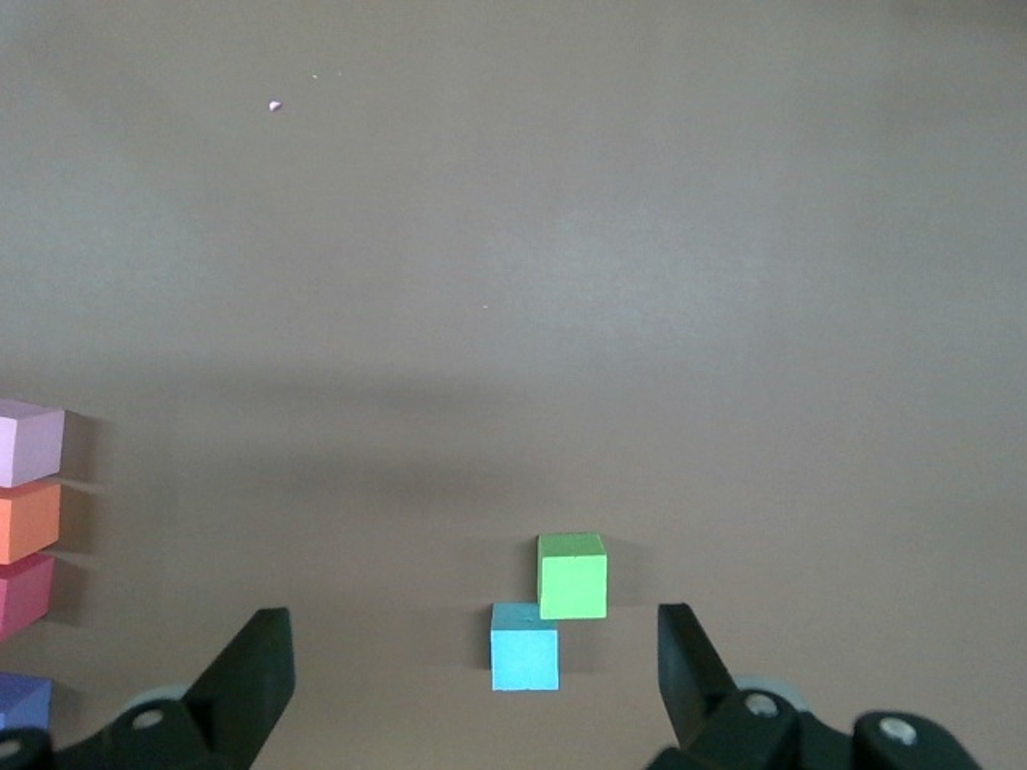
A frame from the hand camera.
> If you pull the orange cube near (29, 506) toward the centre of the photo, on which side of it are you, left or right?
right
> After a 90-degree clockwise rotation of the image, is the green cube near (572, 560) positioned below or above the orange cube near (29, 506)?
below
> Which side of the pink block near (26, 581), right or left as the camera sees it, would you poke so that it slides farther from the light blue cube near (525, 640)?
right
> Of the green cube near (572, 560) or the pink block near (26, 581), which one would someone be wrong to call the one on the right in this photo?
the pink block
